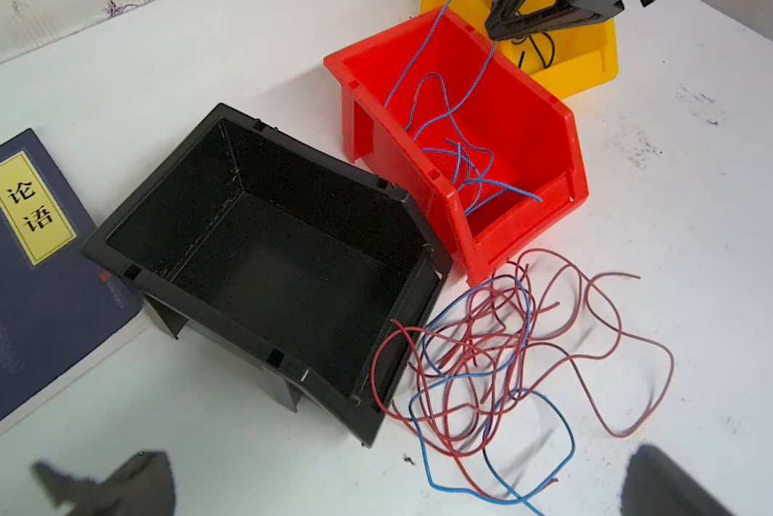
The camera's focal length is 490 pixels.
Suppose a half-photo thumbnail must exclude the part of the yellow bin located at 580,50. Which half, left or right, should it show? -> left
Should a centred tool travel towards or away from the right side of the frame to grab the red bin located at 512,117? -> towards
